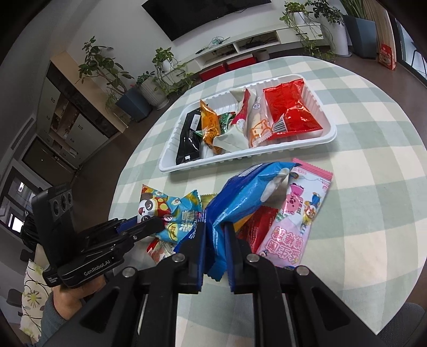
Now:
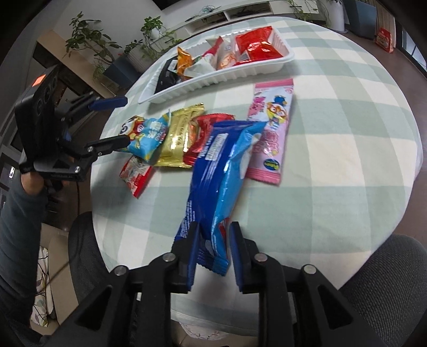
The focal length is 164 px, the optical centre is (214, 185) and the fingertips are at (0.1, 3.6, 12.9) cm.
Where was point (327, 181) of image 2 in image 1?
[355, 283]
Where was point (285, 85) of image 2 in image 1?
[323, 176]
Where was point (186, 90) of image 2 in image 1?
[214, 162]
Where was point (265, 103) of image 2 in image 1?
[303, 200]
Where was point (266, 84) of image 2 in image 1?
[304, 165]
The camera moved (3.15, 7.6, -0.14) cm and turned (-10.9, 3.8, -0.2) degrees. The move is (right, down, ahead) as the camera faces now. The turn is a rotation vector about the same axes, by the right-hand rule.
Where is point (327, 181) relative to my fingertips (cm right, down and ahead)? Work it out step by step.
Match in image 1: (355, 283)
Lens distortion: too large to triangulate
Estimated depth ≈ 11.2 cm
Right of the camera ≈ 9.3 cm
Down from the camera ≈ -0.3 cm
Offset = (right, down, depth) - fingertips = (9.3, -0.3, 11.2) - (0.1, 3.6, 12.9) = (9.2, -3.9, -1.7) cm
Between the fingers? no
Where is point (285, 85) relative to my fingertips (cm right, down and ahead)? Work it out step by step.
Match in image 1: (323, 176)
Lens distortion: too large to triangulate
Estimated depth ≈ 14.7 cm
Right of the camera ≈ 8.0 cm
Down from the camera ≈ -11.3 cm
Offset = (right, down, depth) - fingertips = (8.0, -11.3, 14.7) - (0.1, 3.6, 12.9) = (7.9, -14.9, 1.8) cm
Between the fingers? no
